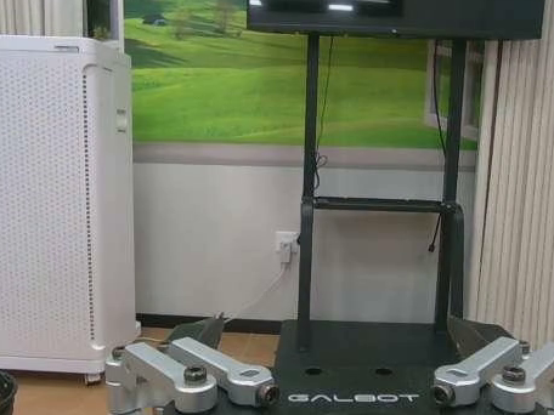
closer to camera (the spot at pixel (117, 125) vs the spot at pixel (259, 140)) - The spot at pixel (117, 125).
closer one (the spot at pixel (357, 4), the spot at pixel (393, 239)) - The spot at pixel (357, 4).
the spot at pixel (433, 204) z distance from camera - 1.7 m.
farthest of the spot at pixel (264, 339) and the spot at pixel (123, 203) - The spot at pixel (264, 339).
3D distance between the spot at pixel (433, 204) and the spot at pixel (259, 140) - 0.7 m.
